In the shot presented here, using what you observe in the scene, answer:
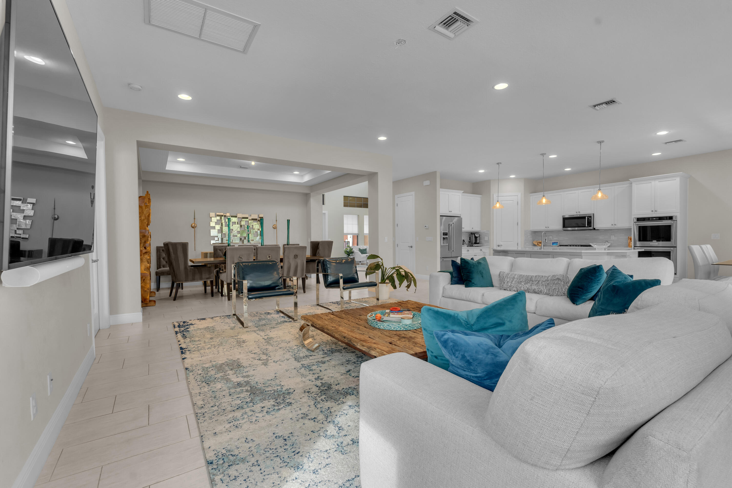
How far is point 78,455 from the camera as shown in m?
1.74

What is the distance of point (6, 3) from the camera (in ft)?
3.82

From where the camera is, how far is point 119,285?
4.21 m

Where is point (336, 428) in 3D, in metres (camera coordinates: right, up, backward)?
(-0.17, -1.05, -1.93)

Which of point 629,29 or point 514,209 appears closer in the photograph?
point 629,29

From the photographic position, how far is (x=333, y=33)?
8.68 ft

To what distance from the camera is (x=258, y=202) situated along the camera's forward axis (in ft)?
30.0

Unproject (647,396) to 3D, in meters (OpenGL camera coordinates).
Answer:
(0.55, -0.30, -0.66)

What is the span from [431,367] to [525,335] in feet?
1.14

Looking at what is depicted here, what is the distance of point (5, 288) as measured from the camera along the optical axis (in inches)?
53.0

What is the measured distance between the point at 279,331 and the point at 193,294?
141 inches

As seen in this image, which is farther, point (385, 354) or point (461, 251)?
point (461, 251)

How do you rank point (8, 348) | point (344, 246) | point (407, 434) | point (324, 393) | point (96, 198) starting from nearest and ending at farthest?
point (407, 434)
point (8, 348)
point (324, 393)
point (96, 198)
point (344, 246)

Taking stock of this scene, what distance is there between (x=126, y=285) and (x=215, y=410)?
2.99 meters

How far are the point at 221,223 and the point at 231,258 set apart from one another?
383 cm

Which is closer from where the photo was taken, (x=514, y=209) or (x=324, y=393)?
(x=324, y=393)

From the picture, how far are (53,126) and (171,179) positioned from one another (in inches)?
273

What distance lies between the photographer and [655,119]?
14.6 ft

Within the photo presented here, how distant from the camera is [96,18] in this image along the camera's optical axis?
248 cm

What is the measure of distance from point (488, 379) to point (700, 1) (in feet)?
9.91

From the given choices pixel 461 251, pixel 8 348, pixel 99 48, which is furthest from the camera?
pixel 461 251

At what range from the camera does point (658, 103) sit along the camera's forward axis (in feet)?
12.9

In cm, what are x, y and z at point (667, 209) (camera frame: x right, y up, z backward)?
(577, 67, -646)
